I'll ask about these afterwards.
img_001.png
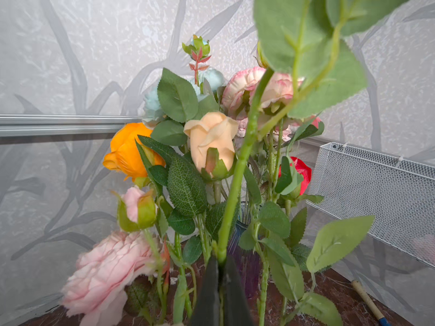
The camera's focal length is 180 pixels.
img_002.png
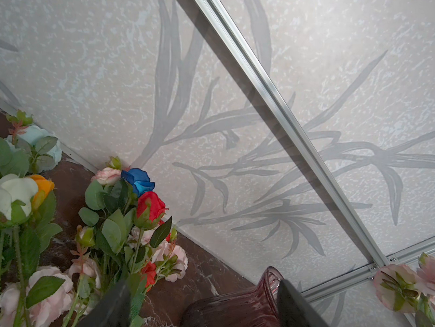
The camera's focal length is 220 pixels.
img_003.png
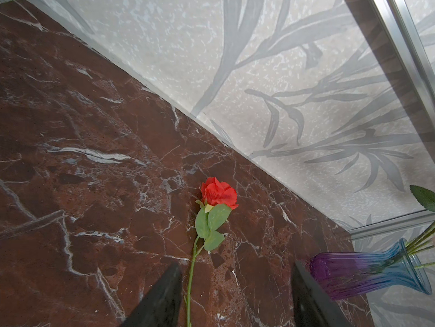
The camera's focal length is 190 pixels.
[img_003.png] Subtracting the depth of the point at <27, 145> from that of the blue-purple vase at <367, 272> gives 13 cm.
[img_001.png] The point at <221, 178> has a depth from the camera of 16 cm.
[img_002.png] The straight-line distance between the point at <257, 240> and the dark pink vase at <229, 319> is 33 cm.
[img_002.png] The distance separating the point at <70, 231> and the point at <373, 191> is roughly 74 cm.
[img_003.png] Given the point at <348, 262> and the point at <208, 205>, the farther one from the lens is the point at <348, 262>.
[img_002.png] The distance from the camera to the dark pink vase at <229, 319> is 39 cm.
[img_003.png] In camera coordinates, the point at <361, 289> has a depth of 41 cm.
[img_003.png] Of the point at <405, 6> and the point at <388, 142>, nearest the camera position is the point at <405, 6>.
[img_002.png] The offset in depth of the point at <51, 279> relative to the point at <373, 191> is -39 cm.
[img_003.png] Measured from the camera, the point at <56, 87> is 32 cm away.
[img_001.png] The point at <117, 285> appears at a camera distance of 13 cm.
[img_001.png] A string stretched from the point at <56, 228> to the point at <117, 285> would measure 41 cm.
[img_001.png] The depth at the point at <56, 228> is 42 cm.
